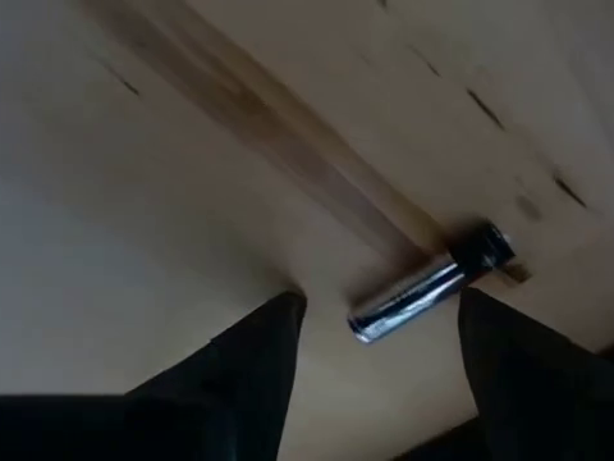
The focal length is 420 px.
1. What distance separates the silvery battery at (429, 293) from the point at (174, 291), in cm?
Looks like 6.2 centimetres.
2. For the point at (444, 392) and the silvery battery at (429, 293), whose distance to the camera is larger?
It would be the point at (444, 392).
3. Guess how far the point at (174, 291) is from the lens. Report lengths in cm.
Somewhere near 10.2 centimetres.
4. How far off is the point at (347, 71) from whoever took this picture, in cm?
Looks like 7.3 centimetres.
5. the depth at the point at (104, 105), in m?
Its depth is about 0.075 metres.
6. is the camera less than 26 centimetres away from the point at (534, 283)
yes
